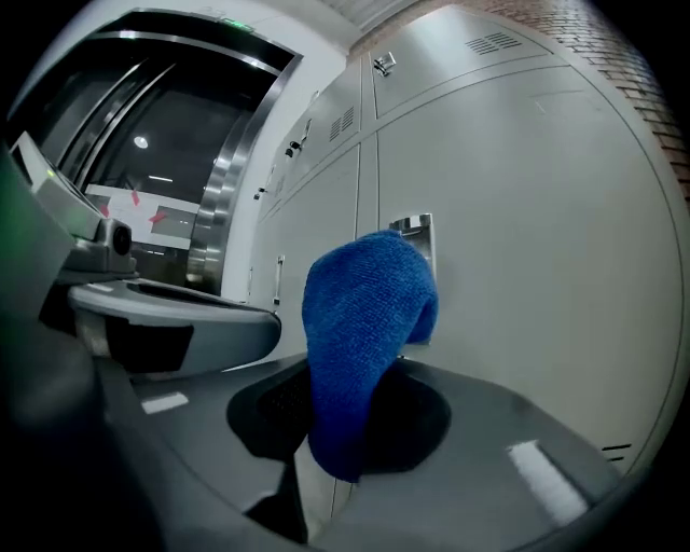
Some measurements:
Input: If I'm looking through this camera, how far away is pixel (423, 348)?
(A) 187 mm (B) 115 mm
Output: B
Input: From where this photo was taken, how far away is the blue cloth seen at (363, 312)?
(A) 61 mm (B) 93 mm
Output: A
Input: Depth to pixel (488, 284), please.
(A) 27 mm (B) 88 mm (C) 48 mm (D) 15 mm
Output: B
